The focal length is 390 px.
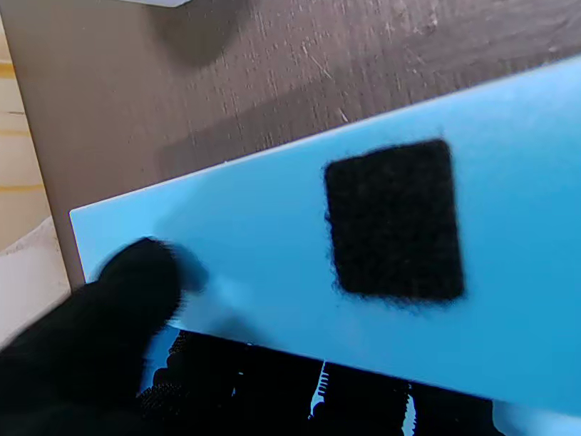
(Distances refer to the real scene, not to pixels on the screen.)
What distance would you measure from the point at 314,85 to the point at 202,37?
0.057 metres

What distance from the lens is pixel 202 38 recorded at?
0.155 metres

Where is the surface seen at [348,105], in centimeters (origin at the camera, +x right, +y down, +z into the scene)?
(1.7, -3.4, 12.5)

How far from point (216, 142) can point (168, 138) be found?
34 mm

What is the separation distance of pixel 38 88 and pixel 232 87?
203mm

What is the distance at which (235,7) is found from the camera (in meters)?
0.142

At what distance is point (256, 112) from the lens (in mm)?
147

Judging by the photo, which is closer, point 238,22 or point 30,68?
point 238,22

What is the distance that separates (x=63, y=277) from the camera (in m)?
0.330

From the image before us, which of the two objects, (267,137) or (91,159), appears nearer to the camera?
(267,137)

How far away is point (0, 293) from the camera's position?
11.16 inches

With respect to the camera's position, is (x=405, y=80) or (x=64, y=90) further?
(x=64, y=90)

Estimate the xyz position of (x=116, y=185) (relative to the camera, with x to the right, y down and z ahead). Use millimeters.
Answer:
(-106, -20, 225)

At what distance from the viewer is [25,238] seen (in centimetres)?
30.7

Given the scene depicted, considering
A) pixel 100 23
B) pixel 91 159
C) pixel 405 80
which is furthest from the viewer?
pixel 91 159

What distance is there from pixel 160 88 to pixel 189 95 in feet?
0.071

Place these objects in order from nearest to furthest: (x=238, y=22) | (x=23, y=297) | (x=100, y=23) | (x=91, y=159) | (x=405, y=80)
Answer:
(x=405, y=80), (x=238, y=22), (x=100, y=23), (x=91, y=159), (x=23, y=297)

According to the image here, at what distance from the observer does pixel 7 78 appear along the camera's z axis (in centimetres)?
31.6

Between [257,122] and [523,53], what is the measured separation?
3.19 inches

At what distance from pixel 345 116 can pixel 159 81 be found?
9.8 cm

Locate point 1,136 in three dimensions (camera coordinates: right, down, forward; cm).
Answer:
(-25.0, -7.2, 30.4)

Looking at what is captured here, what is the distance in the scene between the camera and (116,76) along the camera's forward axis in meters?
0.197

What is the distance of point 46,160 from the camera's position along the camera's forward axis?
28.4 centimetres
